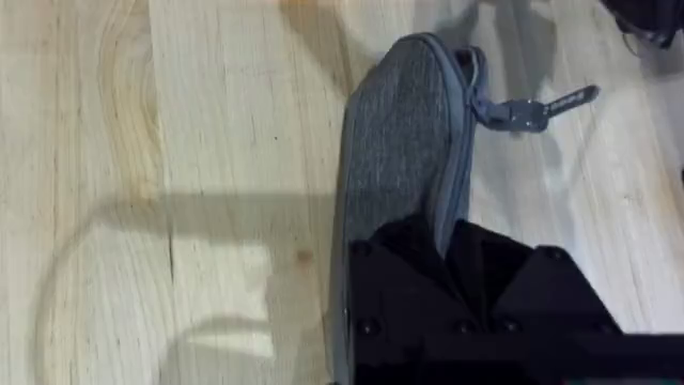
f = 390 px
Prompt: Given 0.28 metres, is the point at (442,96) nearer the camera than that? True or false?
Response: True

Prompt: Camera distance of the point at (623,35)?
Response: 0.339 metres

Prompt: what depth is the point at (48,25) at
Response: 0.255 metres

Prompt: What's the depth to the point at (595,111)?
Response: 0.322 metres

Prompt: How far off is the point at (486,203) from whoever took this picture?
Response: 0.293 metres

